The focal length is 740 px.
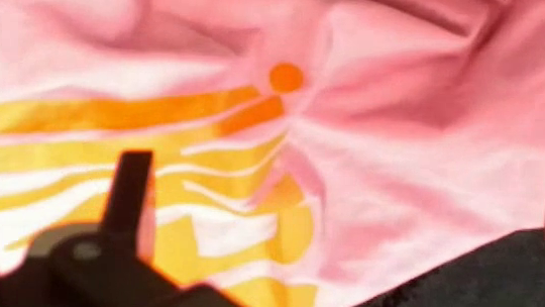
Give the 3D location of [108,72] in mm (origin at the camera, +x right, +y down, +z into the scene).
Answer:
(-55, -27, 242)

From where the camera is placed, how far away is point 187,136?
0.254 metres

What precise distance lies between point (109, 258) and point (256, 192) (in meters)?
0.167

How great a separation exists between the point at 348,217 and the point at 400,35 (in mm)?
81

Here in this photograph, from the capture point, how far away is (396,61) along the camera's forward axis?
0.275m

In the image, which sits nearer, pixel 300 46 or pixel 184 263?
pixel 300 46

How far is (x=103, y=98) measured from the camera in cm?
24.7

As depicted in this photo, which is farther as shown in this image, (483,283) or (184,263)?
(483,283)

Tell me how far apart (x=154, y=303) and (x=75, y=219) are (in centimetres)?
18.2

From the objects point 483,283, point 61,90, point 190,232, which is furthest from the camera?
point 483,283

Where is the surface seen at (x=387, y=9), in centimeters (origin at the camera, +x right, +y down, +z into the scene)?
(4.1, -5.2, 26.6)

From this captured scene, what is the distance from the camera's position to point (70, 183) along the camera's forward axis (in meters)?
0.257

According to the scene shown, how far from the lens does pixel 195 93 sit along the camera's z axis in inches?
9.98

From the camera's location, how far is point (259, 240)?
12.03 inches

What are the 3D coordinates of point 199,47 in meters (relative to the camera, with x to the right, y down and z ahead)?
(-0.025, -0.037, 0.253)

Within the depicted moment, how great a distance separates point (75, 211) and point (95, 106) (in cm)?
4.4

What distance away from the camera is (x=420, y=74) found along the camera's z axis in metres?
0.278

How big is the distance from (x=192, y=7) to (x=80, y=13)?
0.042 meters

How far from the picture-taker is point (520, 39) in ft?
0.868

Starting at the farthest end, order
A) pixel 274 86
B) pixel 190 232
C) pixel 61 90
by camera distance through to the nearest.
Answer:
pixel 190 232
pixel 274 86
pixel 61 90

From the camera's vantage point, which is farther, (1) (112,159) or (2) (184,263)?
(2) (184,263)

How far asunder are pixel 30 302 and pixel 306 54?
0.562 feet

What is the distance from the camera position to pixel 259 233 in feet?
0.994
